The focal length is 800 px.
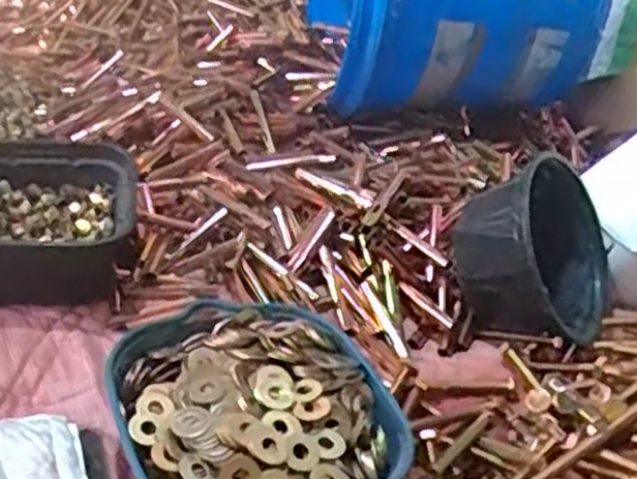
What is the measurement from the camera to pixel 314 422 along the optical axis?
0.53 metres

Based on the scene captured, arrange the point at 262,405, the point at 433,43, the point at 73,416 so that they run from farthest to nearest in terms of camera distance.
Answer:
the point at 433,43
the point at 73,416
the point at 262,405

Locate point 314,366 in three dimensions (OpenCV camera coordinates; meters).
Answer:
(-0.003, 0.090, 0.568)

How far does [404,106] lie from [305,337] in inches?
16.76

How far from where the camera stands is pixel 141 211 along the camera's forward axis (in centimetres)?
74.4

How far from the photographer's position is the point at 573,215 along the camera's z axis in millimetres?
777

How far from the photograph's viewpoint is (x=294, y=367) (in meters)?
0.56

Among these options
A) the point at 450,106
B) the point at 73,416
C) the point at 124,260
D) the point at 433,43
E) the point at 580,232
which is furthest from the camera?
the point at 450,106

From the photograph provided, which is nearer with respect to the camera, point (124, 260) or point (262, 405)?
point (262, 405)

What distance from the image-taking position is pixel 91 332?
64.8cm

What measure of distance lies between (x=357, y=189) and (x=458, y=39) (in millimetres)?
206

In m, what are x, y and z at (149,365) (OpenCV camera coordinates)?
(-0.119, 0.089, 0.555)

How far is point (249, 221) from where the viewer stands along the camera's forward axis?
0.77 meters

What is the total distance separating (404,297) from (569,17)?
13.61 inches

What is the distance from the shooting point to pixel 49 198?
717 millimetres

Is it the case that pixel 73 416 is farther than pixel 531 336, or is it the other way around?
pixel 531 336

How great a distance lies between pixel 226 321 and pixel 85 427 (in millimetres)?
131

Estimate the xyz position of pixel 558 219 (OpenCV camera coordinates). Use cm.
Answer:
(21.9, -1.8, 76.8)

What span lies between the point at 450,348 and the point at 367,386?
167 mm

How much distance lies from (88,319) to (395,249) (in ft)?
0.98

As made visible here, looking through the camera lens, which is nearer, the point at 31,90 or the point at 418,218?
the point at 418,218

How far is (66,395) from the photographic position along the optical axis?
59.2 centimetres

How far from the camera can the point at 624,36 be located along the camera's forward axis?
1.17 metres
